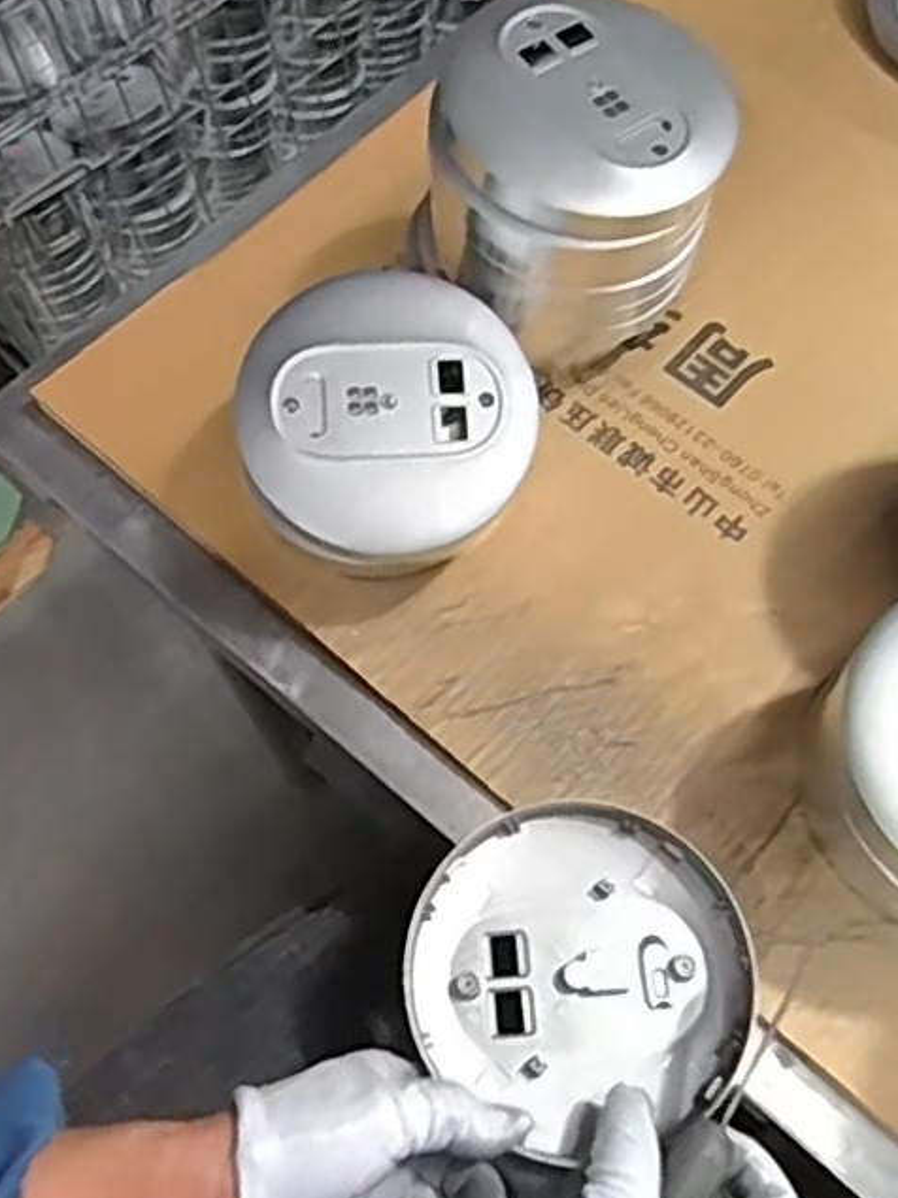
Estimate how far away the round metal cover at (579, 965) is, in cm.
42.7
